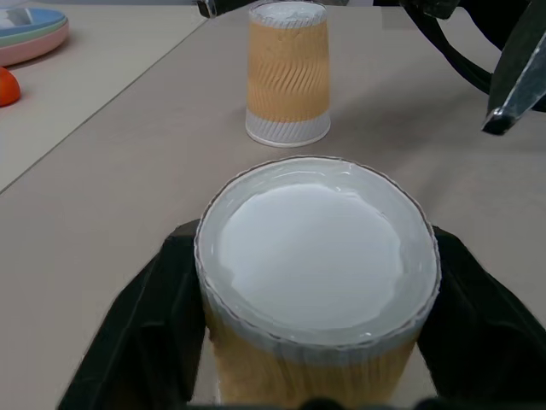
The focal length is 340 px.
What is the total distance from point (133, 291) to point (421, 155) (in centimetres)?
21.7

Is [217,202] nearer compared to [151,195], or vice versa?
[217,202]

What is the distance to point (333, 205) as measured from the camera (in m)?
0.076

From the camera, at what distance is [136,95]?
0.327 m

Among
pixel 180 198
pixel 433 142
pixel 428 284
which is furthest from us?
pixel 433 142

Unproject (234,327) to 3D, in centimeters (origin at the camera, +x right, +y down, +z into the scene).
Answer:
(-0.7, 2.3, 6.3)

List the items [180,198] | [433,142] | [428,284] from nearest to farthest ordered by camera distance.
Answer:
[428,284], [180,198], [433,142]

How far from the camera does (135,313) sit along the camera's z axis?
0.061m

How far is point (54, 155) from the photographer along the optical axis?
25.1 cm

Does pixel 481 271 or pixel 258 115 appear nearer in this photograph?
pixel 481 271

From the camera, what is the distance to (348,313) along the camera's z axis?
0.202 ft

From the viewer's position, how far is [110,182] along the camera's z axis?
0.223 m

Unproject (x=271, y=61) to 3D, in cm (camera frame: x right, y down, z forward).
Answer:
(-0.1, -9.2, 21.2)

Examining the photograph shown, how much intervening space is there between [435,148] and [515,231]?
0.272 ft

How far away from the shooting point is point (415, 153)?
23.4cm

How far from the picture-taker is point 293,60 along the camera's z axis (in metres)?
0.213

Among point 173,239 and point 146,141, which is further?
point 146,141

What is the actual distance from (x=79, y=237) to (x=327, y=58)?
19.7cm

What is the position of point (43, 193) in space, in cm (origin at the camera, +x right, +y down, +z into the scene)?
(-15.1, -0.8, 21.7)

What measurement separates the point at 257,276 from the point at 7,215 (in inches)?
8.26

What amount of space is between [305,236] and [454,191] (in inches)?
6.57

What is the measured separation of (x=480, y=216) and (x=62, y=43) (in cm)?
53.9

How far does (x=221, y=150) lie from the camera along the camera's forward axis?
9.75 inches
